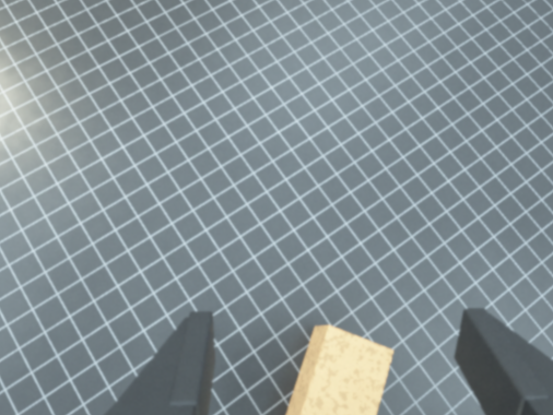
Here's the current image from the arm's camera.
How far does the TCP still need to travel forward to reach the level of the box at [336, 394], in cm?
7 cm.
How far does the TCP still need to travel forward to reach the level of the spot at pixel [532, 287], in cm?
15 cm.
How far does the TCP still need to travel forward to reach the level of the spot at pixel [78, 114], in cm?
21 cm.
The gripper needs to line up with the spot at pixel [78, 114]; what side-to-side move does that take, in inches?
Looks like 6 in to the left.
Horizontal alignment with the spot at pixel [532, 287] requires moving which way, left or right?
From what I can see, right.
